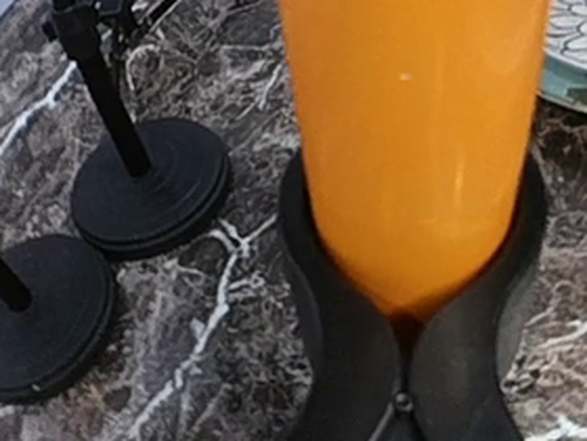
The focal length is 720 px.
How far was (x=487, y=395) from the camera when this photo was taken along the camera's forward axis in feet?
0.31

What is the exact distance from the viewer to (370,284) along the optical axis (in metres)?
0.11

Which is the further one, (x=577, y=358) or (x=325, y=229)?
(x=577, y=358)

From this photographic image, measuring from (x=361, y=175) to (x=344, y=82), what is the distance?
15 mm

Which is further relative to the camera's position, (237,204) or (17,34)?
(17,34)

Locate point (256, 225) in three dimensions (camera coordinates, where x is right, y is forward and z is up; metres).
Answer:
(-0.022, 0.437, -0.003)

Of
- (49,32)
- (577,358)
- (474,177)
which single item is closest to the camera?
(474,177)

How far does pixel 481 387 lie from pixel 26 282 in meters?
0.38

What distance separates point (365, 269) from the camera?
10.5cm

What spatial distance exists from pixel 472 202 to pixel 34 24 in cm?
66.2

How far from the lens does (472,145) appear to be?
0.275 ft

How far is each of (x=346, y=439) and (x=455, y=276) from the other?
1.14 inches

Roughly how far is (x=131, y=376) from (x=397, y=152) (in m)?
0.34

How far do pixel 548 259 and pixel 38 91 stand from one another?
434 millimetres

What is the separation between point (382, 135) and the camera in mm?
83

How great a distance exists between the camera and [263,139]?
482 mm

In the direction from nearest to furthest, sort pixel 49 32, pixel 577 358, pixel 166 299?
pixel 577 358 → pixel 166 299 → pixel 49 32

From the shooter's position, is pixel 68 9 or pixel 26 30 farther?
pixel 26 30

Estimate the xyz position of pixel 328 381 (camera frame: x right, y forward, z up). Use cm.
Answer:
(0.5, 10.1, -2.3)

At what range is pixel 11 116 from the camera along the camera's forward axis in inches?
22.46

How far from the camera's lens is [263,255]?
42.2 cm

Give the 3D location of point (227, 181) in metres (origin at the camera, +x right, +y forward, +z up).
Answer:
(-0.042, 0.455, 0.024)

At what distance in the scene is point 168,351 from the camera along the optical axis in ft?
1.29
